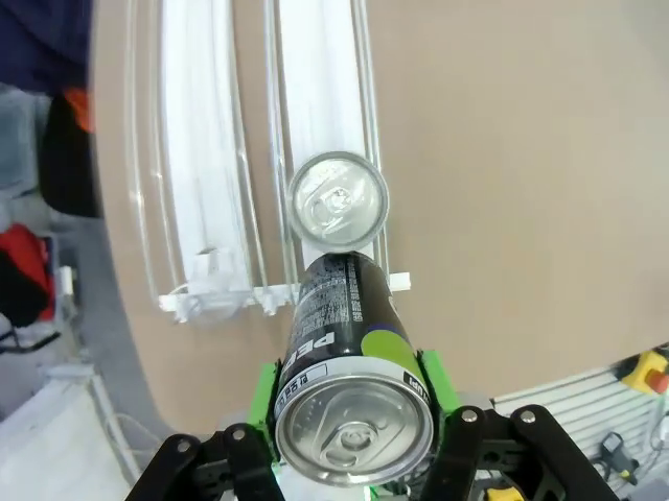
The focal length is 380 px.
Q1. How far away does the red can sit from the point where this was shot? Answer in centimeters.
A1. can't see any red can

Q2. In this picture, how far from the camera is the spot at (446, 338)? Answer in centimeters.
A2. roughly 38.1 centimeters

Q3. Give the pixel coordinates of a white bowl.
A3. not in the image

Q4. Does this frame include the dispenser? Reply YES or NO.
A4. YES

Q5. Does the spot at (175, 257) lie beyond 50 centimeters of the camera? Reply YES or NO.
A5. NO

